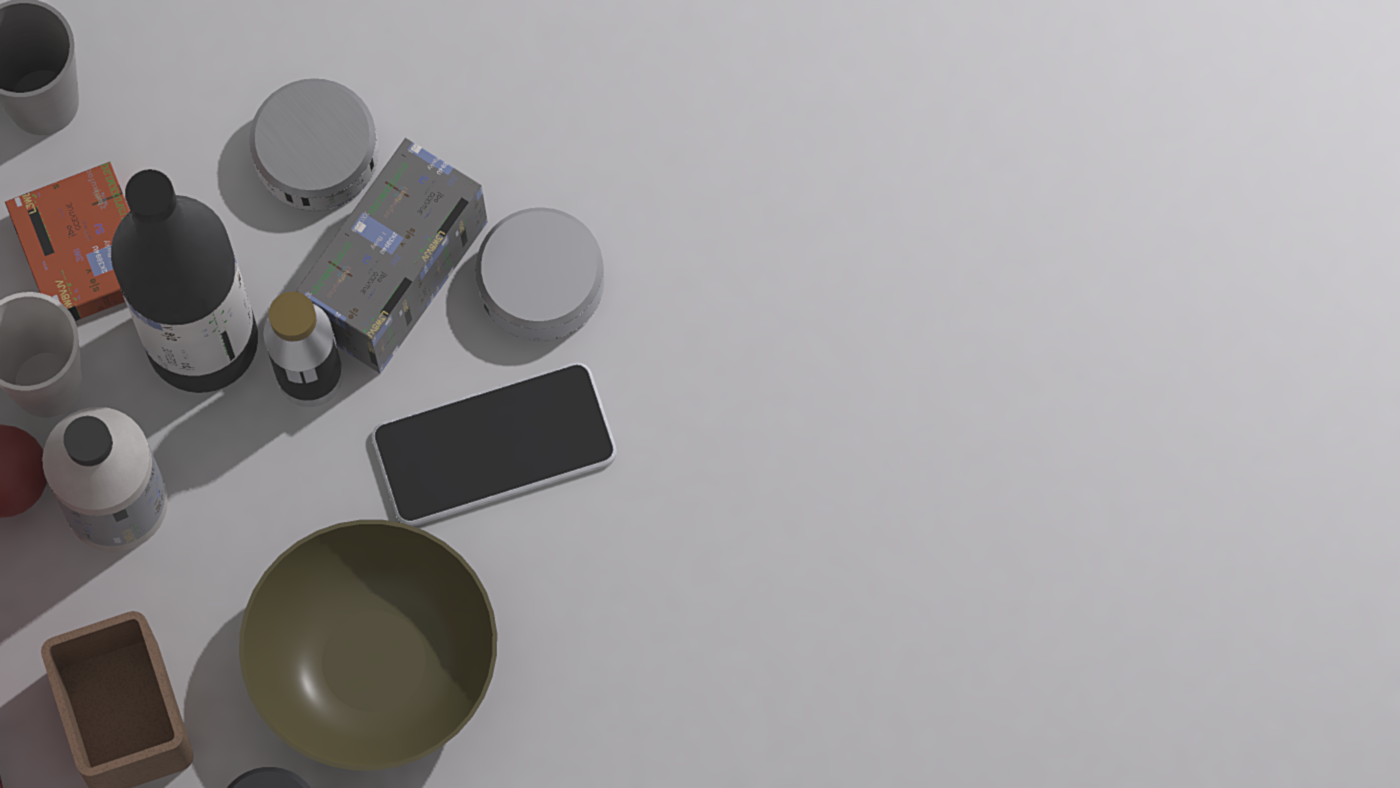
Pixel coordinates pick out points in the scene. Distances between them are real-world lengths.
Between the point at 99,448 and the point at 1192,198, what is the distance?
0.758 metres

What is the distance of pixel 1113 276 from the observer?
3.442m

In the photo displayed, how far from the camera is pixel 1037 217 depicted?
11.336 ft

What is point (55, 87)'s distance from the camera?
3388 millimetres

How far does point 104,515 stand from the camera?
10.863 ft

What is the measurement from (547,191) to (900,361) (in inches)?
10.47

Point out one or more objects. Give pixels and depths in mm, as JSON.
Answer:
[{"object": "box", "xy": [73, 238], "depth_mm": 3430}, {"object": "bottle", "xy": [302, 350], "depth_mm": 3321}]

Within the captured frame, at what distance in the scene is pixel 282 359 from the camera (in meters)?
3.331

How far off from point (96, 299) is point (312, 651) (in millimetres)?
279

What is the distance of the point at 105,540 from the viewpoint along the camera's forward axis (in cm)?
336.9

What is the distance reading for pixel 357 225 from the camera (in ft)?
11.083

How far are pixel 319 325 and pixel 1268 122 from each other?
2.176ft

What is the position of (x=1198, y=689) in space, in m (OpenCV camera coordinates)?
(0.326, 0.193, 3.360)

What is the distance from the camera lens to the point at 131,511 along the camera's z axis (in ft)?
10.911

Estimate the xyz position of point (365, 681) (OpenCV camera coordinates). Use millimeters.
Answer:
(-219, 188, 3365)
